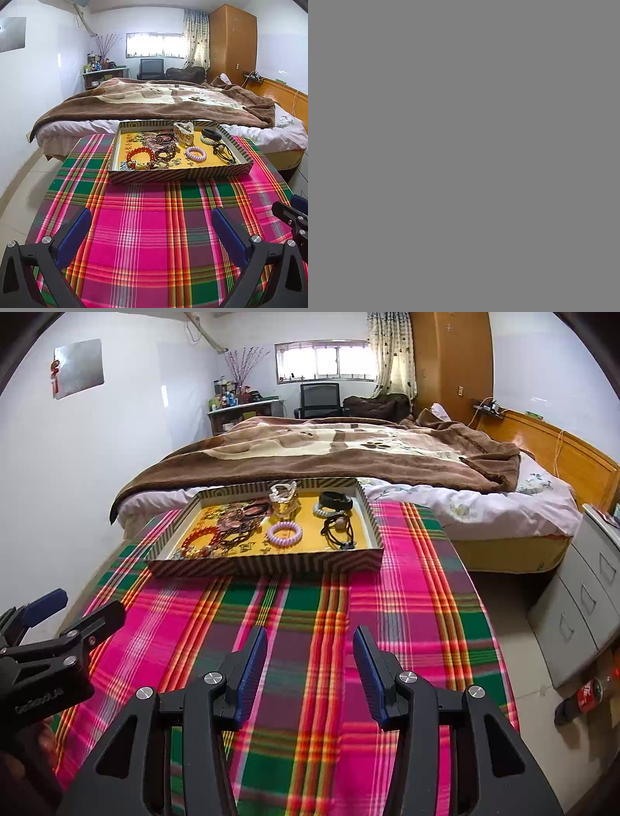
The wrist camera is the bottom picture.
How far are the surface at (195, 480) and the tray @ (267, 566) from each other in centimeters?
Answer: 57.4 cm
how far the surface at (402, 679) from the surface at (325, 546)
I need it in centimeters.
Answer: 25.7 cm
Estimate depth: the surface at (402, 679). I need it in centimeters.
Answer: 7.5 cm
